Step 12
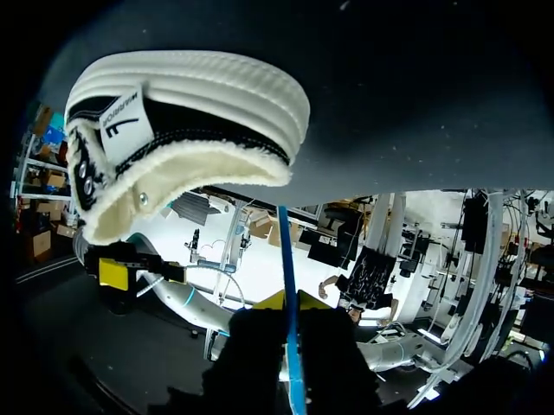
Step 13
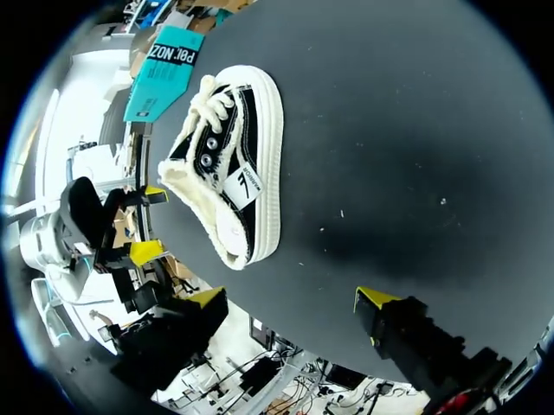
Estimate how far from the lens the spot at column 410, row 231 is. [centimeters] The camera is 13 cm from the spot at column 410, row 231.
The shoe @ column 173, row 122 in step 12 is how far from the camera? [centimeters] 6 cm or so.
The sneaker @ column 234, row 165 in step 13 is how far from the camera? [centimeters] It's roughly 16 cm from the lens.
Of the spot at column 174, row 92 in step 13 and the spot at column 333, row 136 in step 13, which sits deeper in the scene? Probably the spot at column 174, row 92 in step 13.
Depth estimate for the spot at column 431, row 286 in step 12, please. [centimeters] 288 cm.
